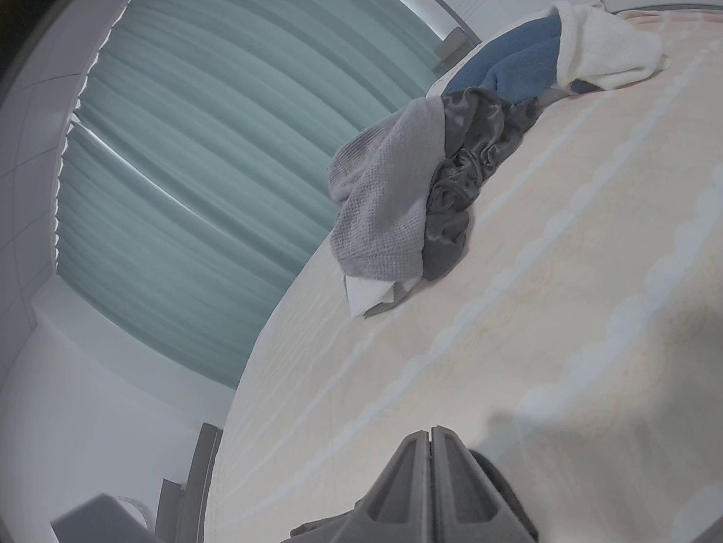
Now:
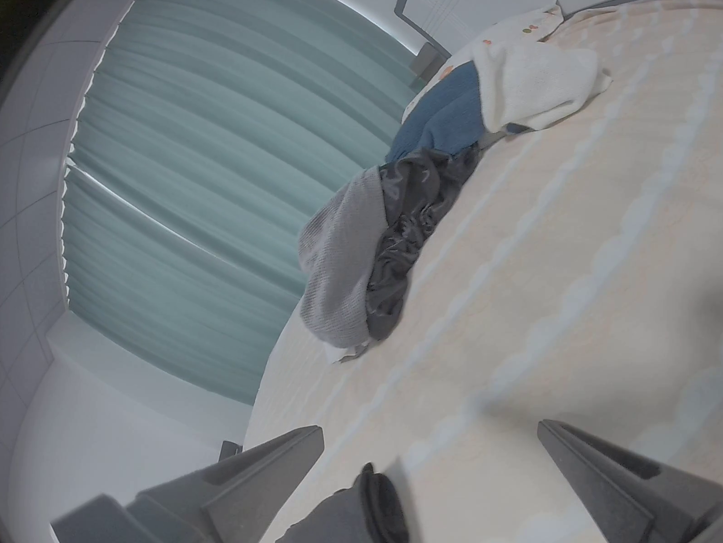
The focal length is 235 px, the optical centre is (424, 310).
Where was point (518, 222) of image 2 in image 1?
[617, 151]
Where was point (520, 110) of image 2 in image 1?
[594, 66]
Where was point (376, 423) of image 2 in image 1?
[443, 379]
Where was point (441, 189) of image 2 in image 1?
[504, 131]
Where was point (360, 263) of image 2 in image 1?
[417, 185]
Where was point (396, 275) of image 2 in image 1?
[455, 208]
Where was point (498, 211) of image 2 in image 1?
[585, 145]
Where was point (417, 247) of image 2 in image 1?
[477, 184]
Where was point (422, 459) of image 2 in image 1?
[550, 413]
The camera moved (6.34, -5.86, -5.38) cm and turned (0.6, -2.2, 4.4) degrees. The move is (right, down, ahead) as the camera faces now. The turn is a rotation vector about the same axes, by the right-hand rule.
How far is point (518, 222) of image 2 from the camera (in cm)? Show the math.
In image 1: (617, 151)
Lens distortion: too large to triangulate
Estimated depth ≈ 17.2 cm
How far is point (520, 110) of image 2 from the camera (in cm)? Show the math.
In image 1: (594, 66)
Lens distortion: too large to triangulate
Estimated depth ≈ 18.6 cm
